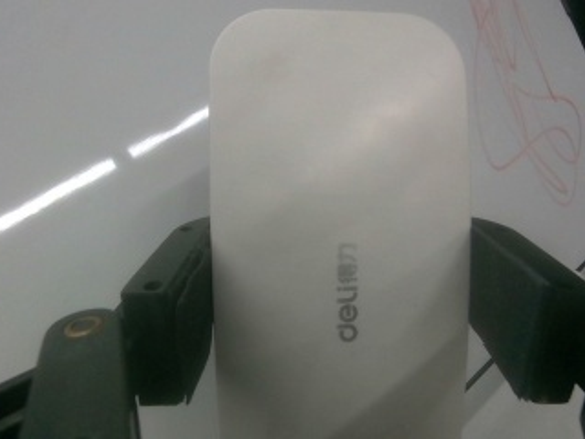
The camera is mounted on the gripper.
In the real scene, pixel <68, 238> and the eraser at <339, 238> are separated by 4.2 in, point to point.
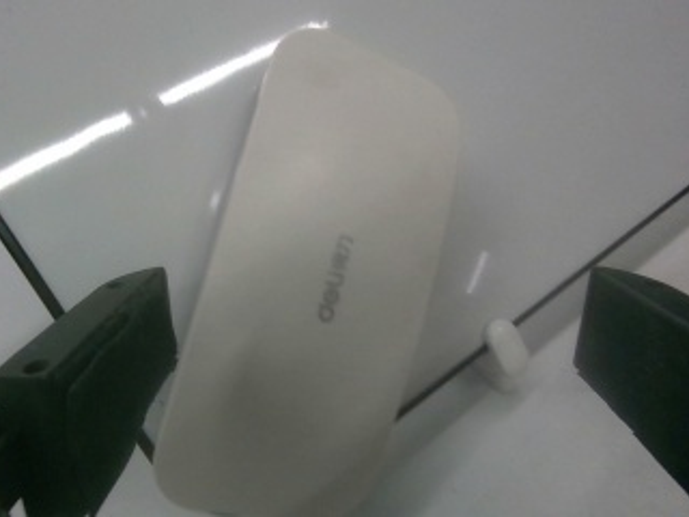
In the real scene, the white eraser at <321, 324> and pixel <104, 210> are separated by 2.7 in, point to point.
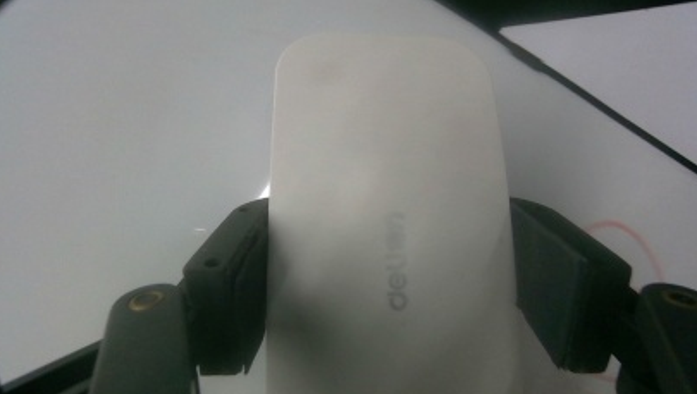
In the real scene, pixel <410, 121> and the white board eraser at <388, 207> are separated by 1.0 in, point to point.
